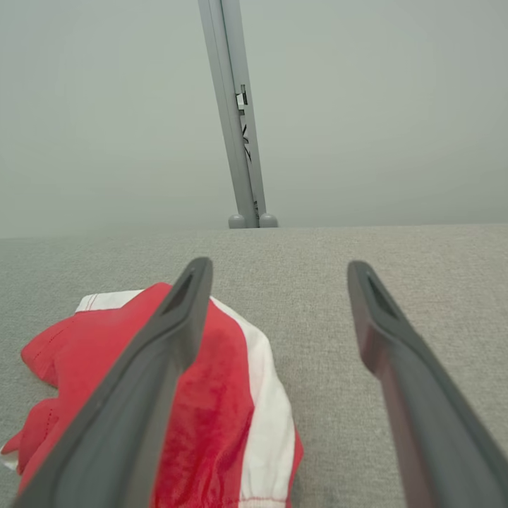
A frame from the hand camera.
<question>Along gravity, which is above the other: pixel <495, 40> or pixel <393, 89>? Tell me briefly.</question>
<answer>Of pixel <495, 40> and pixel <393, 89>, pixel <495, 40> is higher.</answer>
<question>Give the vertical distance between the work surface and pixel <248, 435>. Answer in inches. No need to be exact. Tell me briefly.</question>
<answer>Relative to the work surface, the height of pixel <248, 435> is 2in.</answer>
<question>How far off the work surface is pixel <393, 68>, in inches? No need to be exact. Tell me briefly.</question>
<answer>Measured up from the work surface, pixel <393, 68> is at 6in.</answer>
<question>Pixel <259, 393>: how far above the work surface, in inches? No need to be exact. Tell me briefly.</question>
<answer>Pixel <259, 393> is 2in above the work surface.</answer>
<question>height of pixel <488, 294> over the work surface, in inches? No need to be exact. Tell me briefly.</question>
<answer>Measured up from the work surface, pixel <488, 294> is at 0in.</answer>
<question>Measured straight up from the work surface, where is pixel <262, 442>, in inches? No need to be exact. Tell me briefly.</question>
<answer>Relative to the work surface, the height of pixel <262, 442> is 2in.</answer>
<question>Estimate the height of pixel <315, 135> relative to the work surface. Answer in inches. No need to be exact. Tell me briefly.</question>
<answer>Measured up from the work surface, pixel <315, 135> is at 2in.</answer>
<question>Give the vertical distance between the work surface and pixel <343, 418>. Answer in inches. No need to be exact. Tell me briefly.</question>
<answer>Relative to the work surface, the height of pixel <343, 418> is 0in.</answer>
